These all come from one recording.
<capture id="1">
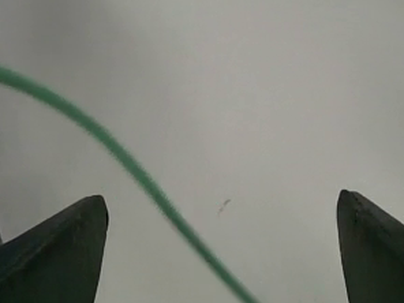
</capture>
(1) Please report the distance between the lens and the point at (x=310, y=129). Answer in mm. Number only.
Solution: 350
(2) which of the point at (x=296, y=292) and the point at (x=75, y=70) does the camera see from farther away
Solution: point at (x=75, y=70)
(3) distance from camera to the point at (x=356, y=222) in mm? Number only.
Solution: 124
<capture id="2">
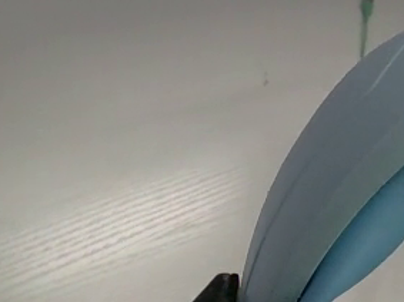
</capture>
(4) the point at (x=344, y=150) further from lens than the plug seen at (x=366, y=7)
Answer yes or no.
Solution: No.
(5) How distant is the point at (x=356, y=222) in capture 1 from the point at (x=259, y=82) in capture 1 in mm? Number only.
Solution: 269
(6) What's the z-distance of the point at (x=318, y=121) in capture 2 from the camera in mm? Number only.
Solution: 112
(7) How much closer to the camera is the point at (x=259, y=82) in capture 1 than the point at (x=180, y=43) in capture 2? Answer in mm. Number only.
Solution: 221
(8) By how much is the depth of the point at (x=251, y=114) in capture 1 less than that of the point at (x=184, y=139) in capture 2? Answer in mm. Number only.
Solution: 179
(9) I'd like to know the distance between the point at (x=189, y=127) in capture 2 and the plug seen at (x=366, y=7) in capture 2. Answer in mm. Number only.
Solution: 331
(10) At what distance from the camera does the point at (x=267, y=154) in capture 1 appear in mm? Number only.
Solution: 362
